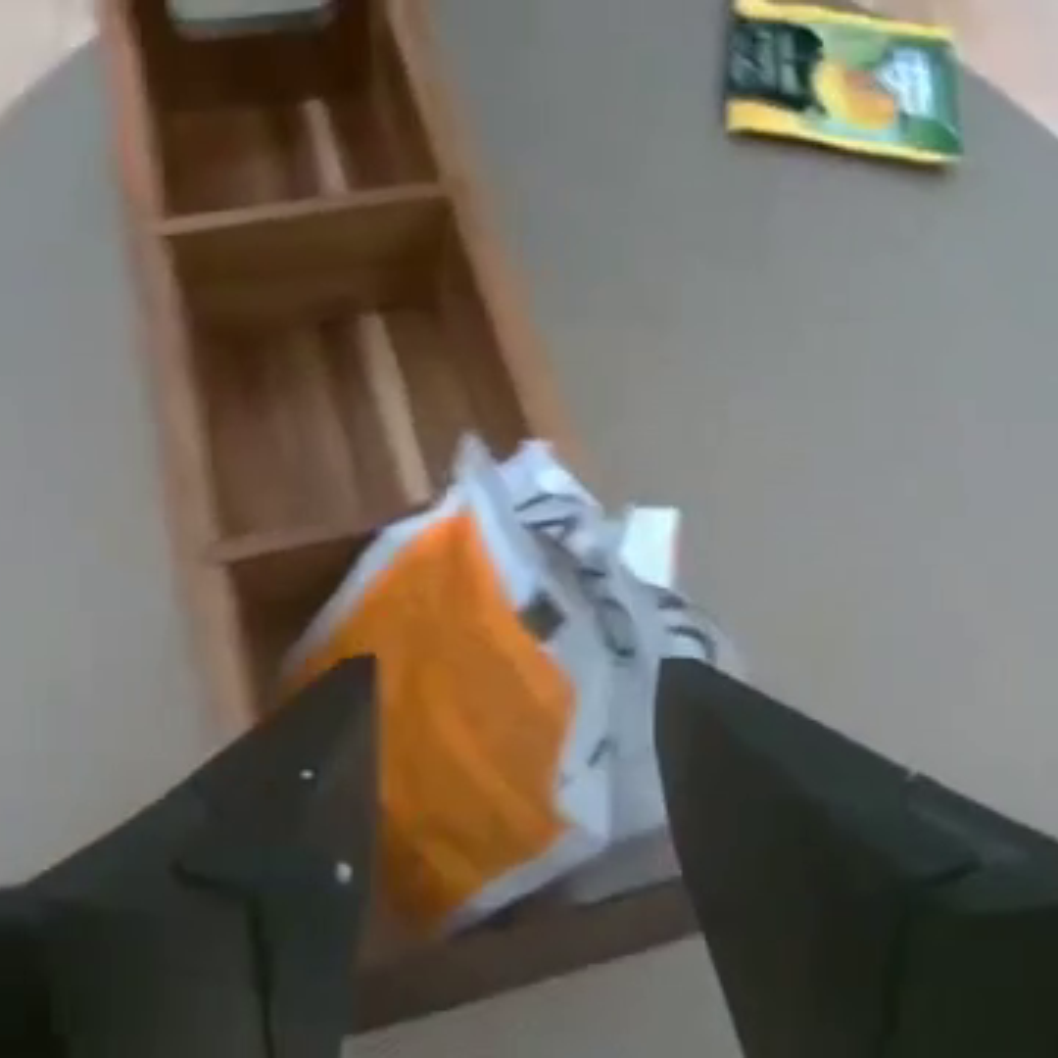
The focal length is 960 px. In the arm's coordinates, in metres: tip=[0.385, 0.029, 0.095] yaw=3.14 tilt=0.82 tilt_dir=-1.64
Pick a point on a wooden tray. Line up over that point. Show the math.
Wooden tray: at (339, 336)
Where the gripper would land: (493, 766)
Gap right in the picture: about -0.029 m
Gap up in the picture: about 0.122 m
Picture right, in the arm's axes = (cos(yaw), sin(yaw)) = (cos(3.14), sin(3.14)) = (-1.000, 0.002)
Picture up, in the arm's axes = (-sin(yaw), cos(yaw)) = (-0.002, -1.000)
Move = gap right * picture right + gap up * picture up = -0.029 * (-1.000, 0.002) + 0.122 * (-0.002, -1.000) = (0.029, -0.122) m
Goal = tip + move = (0.385, 0.029) + (0.029, -0.122) = (0.414, -0.093) m
Distance to move = sqrt(0.029^2 + (-0.122)^2) = 0.125 m
Lined up already (within 0.02 m)? 0.125 >= 0.02, so no
